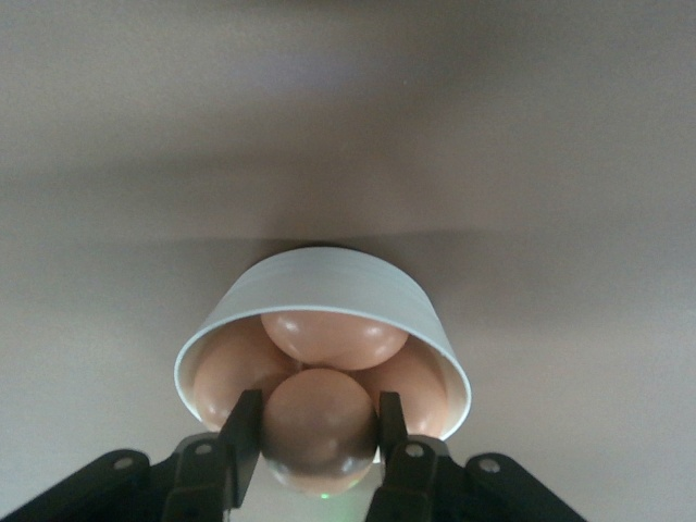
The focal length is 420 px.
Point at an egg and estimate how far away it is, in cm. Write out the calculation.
Location: (342, 342)
Opposite edges: (266, 331), (398, 349)
Size in pixels = √((398 − 266)² + (349 − 331)²) = 133 px
True size ≈ 4.9 cm
Depth = focal length × true size ÷ size in pixels = 420 × 4.9 ÷ 133 = 15.5 cm
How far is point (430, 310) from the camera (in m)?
0.17
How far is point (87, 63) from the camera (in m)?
0.13
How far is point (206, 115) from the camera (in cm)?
14.0
